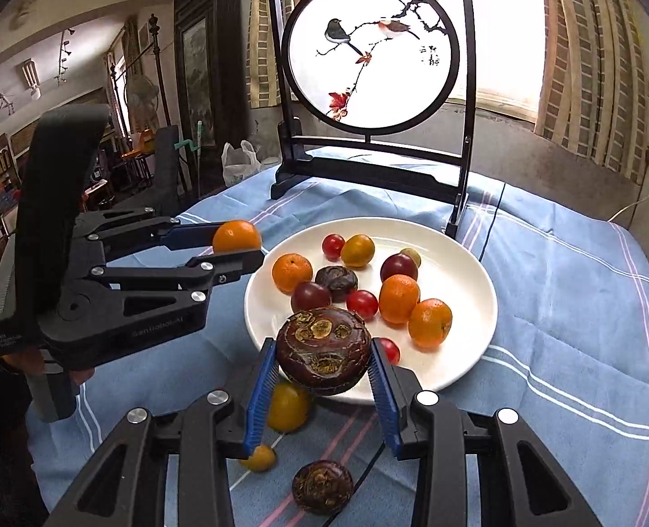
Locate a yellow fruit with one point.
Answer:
[286, 407]

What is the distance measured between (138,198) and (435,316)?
2124 millimetres

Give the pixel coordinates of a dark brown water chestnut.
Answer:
[323,349]

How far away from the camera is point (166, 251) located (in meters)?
0.402

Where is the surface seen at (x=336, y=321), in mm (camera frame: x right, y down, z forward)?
(5, 24, 115)

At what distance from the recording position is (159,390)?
21.2cm

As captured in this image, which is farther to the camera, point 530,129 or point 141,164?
point 141,164

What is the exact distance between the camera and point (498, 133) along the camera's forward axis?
2.634 ft

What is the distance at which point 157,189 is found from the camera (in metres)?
1.750

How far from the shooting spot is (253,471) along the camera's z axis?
0.161m

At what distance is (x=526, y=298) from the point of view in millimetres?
271

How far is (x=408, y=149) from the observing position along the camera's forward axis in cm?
40.2

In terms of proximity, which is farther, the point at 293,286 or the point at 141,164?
the point at 141,164

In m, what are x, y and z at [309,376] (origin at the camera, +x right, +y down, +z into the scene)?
(-0.006, 0.042, 0.098)

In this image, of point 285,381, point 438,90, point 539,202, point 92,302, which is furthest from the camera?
point 539,202

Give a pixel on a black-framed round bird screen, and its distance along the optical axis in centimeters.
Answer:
[373, 57], 34.2 centimeters

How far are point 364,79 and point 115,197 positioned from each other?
12.215ft

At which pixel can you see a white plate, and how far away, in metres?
(457,256), 0.300 metres

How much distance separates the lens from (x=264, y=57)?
95.4 cm

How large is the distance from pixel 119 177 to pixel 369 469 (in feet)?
14.312

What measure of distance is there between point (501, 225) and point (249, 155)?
1.119 metres

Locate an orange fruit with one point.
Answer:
(236, 236)
